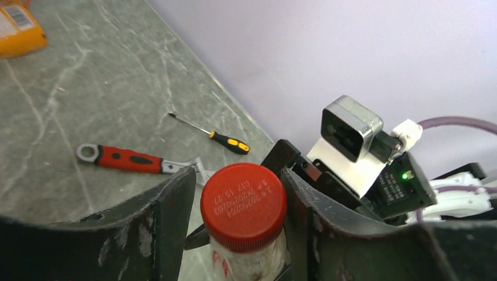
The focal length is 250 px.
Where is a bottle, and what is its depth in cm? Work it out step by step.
Position in the image: (244, 196)
Opposite edges: (204, 221), (283, 221)
Apparent size = 283 − 204 = 79 px
True size ≈ 3.5 cm
Depth = focal length × true size / apparent size = 250 × 3.5 / 79 = 11.1 cm
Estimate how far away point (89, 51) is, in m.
0.496
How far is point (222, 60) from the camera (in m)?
0.716
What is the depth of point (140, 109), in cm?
50.4
